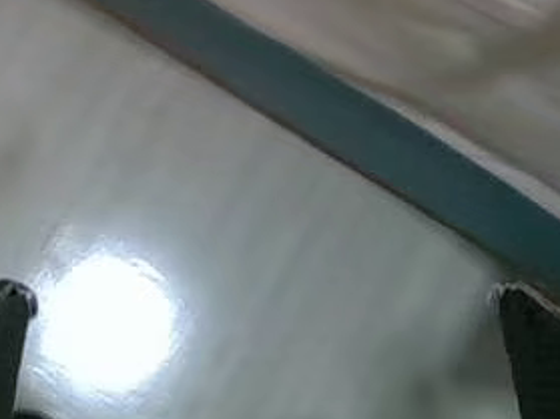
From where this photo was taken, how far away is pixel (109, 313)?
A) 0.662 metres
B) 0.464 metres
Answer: A) 0.662 metres
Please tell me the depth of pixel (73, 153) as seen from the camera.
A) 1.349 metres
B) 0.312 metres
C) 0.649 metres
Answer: C) 0.649 metres
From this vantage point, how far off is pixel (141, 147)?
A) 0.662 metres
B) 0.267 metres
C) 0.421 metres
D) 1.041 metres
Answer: A) 0.662 metres
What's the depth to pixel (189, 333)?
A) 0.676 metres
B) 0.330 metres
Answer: A) 0.676 metres
